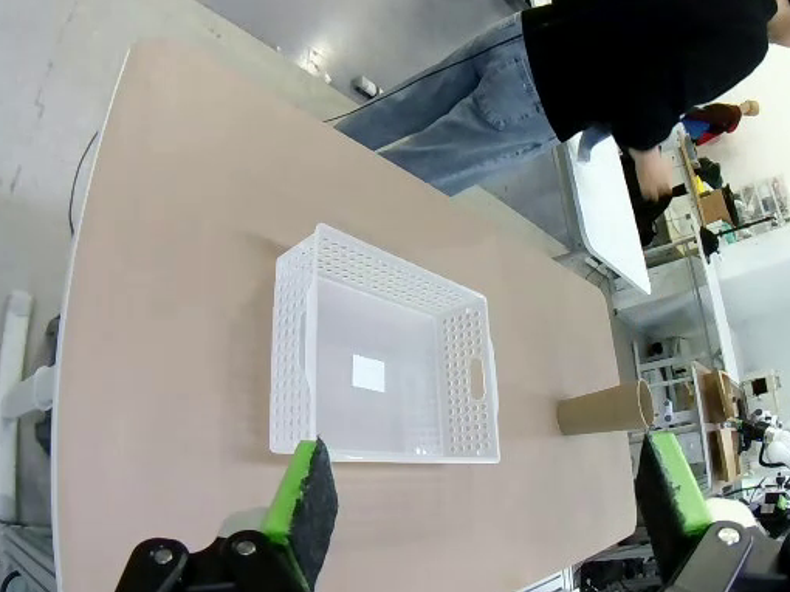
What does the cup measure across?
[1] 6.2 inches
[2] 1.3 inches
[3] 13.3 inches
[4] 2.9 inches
[4] 2.9 inches
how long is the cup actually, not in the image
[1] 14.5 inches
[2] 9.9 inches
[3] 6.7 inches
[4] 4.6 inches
[3] 6.7 inches
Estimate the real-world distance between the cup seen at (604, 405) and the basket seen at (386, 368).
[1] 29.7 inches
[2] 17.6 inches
[2] 17.6 inches
